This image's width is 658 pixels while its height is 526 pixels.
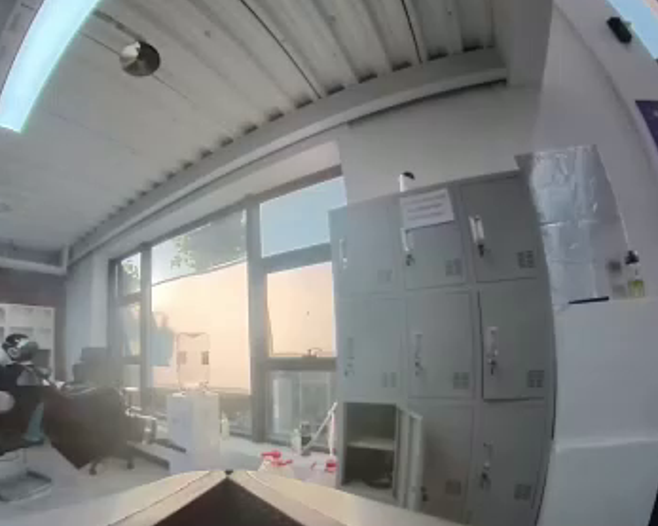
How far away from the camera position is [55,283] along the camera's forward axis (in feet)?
10.435

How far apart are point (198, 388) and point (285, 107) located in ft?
7.318

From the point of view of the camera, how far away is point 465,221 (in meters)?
1.276

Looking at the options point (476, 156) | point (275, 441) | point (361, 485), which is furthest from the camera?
point (275, 441)

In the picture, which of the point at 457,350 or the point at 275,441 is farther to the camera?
the point at 275,441

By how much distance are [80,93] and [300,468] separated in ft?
9.513

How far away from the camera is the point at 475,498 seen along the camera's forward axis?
94.7cm

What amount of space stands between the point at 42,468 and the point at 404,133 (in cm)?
417.4

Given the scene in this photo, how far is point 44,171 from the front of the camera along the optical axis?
1.865 m

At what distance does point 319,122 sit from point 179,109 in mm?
1024

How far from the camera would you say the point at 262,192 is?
2679mm

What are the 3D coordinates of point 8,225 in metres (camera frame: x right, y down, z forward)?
(-3.958, -0.772, 2.264)

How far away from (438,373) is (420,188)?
806 mm

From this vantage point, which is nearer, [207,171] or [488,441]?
[488,441]

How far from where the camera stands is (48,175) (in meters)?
1.928

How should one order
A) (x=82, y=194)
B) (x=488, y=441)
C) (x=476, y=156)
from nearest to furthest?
(x=488, y=441), (x=476, y=156), (x=82, y=194)

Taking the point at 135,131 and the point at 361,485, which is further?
the point at 135,131

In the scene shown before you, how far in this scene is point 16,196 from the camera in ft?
6.373

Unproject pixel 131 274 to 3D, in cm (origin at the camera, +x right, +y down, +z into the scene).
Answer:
(-260.3, 5.6, 325.0)

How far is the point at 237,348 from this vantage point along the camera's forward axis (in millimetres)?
2441

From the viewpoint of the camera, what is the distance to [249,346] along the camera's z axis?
2267 mm

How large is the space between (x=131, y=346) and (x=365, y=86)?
3686 millimetres

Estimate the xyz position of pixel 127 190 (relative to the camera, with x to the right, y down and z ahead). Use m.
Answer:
(-2.092, -0.892, 2.626)
